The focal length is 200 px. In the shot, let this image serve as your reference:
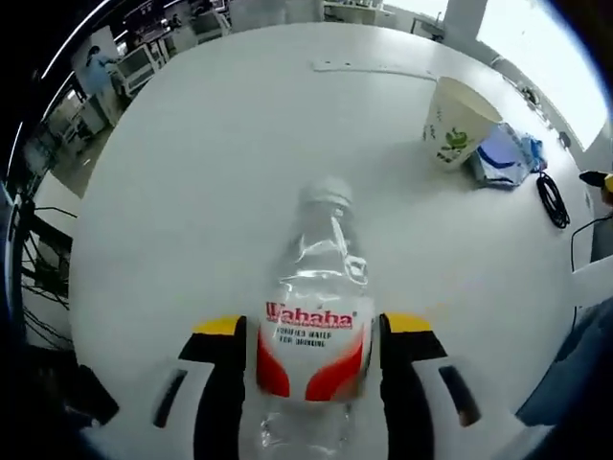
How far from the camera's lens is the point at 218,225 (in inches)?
5.91

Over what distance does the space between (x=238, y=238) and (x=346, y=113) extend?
17.6cm

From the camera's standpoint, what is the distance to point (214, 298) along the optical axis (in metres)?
0.128

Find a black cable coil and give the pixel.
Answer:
(551, 197)

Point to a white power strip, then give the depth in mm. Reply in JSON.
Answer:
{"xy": [369, 67], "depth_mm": 265}

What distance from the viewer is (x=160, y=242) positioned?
145 millimetres

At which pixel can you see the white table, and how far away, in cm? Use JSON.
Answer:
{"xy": [192, 173], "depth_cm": 17.2}

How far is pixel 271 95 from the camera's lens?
0.221 m

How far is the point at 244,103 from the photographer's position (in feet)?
0.707

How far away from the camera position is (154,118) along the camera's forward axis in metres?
0.230

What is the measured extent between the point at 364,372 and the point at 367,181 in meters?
0.142

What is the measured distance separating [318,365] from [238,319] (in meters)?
0.056

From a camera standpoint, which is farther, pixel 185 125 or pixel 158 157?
pixel 185 125

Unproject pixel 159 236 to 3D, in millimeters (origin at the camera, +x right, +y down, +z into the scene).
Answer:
(-141, 8, 147)

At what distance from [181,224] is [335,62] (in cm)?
35.0

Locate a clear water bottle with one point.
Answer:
[324, 258]

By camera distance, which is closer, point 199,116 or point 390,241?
point 390,241

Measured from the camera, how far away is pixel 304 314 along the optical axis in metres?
0.073

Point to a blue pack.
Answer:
(503,153)

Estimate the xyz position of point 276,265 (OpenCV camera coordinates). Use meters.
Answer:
(-0.025, 0.027, 0.138)

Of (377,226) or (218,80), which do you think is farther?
(218,80)

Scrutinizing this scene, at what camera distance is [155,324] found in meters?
0.117

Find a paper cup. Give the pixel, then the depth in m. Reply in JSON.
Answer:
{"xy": [458, 123], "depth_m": 0.115}
